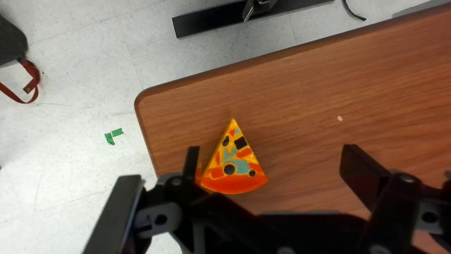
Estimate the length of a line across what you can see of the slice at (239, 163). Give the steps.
Physical size ≈ 5.7 cm
Edge pixels: (215, 151), (266, 177)
Apparent size = sqrt((266 - 215)^2 + (177 - 151)^2) = 57 px
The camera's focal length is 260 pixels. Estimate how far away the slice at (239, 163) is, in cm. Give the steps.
Distance from the camera = focal length * physical size / apparent size = 260 * 5.7 / 57 = 26.0 cm
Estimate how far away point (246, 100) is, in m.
0.254
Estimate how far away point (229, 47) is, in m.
0.979
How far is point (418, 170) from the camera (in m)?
0.276
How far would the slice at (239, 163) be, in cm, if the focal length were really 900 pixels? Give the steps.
Distance from the camera = focal length * physical size / apparent size = 900 * 5.7 / 57 = 90.0 cm
